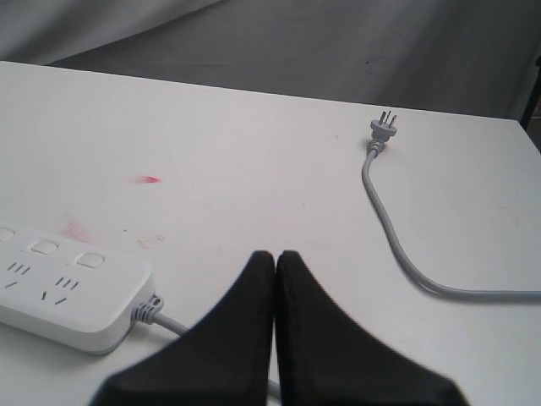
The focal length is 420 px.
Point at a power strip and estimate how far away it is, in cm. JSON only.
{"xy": [70, 292], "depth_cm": 29.2}
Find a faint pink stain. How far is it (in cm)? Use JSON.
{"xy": [144, 179], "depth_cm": 46.3}
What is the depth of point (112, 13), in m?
1.159
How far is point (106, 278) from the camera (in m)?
0.303
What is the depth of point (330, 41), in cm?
114.5
